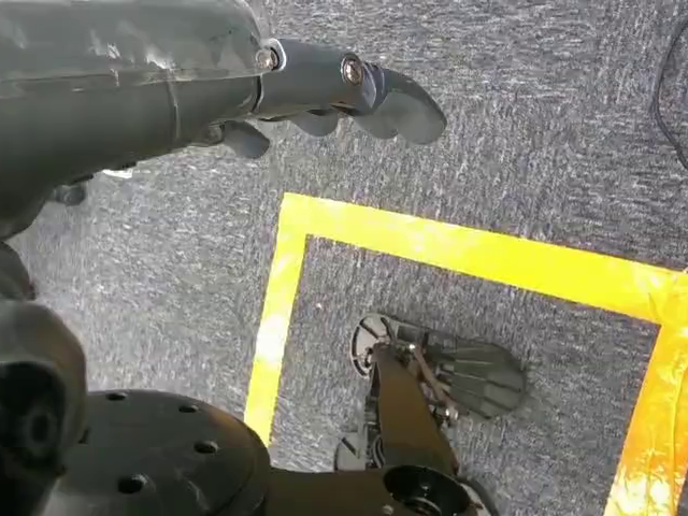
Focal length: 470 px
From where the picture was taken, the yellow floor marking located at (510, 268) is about 56.9cm away.
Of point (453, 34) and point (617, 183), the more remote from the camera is point (453, 34).
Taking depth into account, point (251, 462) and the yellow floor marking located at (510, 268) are 46.3cm apart.
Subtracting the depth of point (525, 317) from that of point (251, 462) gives -38.6cm.
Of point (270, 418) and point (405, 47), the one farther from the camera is point (270, 418).
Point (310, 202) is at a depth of 72.0cm.
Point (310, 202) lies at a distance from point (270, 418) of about 36.7cm.
